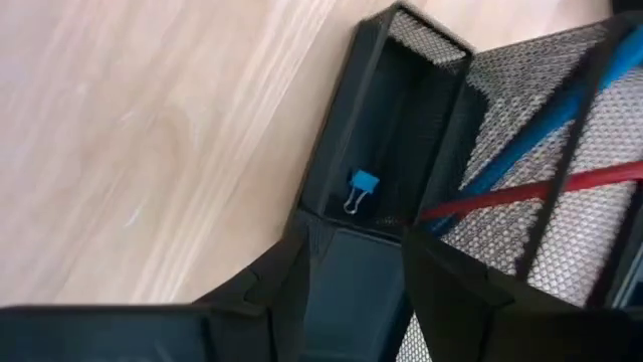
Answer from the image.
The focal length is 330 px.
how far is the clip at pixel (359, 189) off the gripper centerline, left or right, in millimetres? 11 millimetres to the right
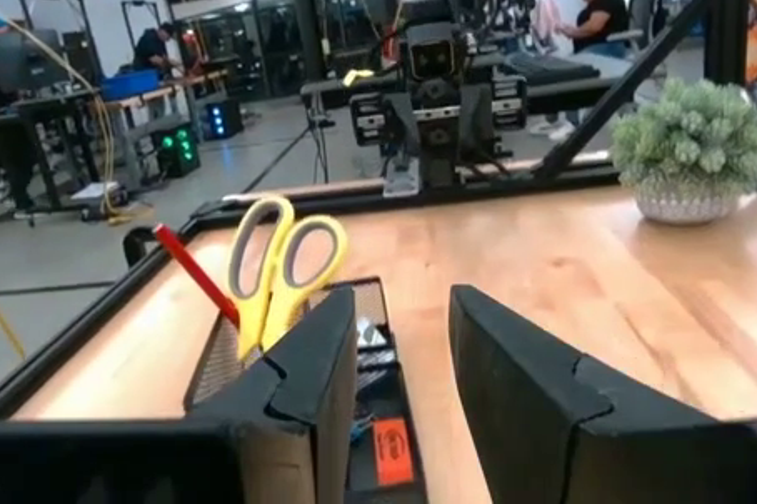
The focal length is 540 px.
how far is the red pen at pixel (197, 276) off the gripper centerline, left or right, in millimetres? 96 millimetres to the left
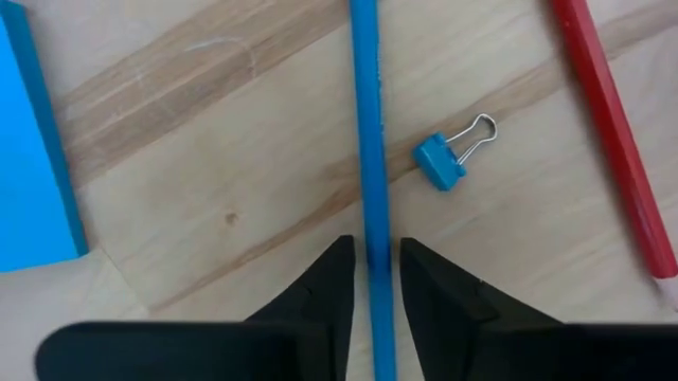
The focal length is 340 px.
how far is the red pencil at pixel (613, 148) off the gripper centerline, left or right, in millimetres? 68 millimetres to the right
